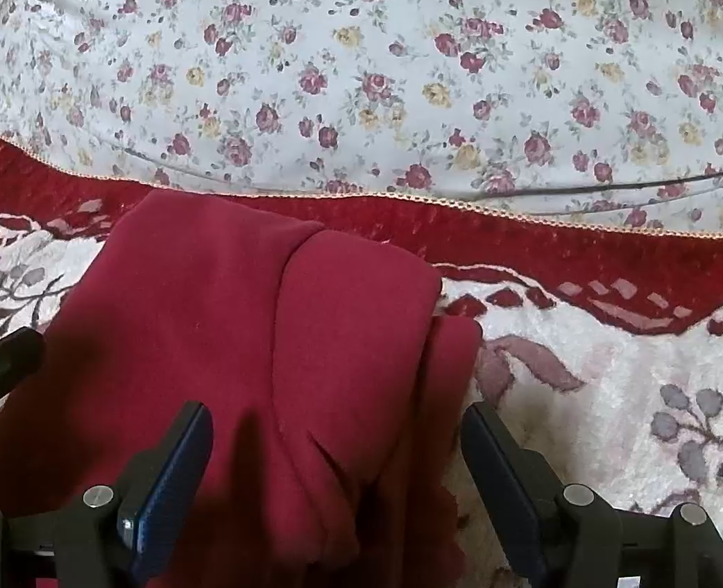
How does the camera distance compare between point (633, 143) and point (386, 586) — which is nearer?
point (386, 586)

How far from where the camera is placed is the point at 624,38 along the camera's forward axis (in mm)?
312

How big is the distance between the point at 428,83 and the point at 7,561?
40.6cm

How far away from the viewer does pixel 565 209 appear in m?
0.357

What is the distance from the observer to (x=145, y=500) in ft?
0.221

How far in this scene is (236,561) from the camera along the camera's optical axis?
104 millimetres

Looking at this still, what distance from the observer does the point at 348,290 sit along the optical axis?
0.179 metres

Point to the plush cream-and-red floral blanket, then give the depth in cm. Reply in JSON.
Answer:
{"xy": [675, 376], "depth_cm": 22.3}

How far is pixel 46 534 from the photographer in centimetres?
5.8

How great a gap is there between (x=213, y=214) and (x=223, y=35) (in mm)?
290

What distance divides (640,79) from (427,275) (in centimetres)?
33.2

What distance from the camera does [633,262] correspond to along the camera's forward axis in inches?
12.63

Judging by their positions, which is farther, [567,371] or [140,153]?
[140,153]

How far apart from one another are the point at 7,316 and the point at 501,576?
37.3cm

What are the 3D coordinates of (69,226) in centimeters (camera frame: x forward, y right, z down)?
(36.1, -29.8, -7.1)

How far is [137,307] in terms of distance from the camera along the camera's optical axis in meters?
0.170

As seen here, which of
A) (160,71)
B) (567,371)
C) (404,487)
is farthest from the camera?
(160,71)

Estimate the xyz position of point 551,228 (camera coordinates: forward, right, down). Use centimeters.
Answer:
(35.7, 17.3, -5.9)
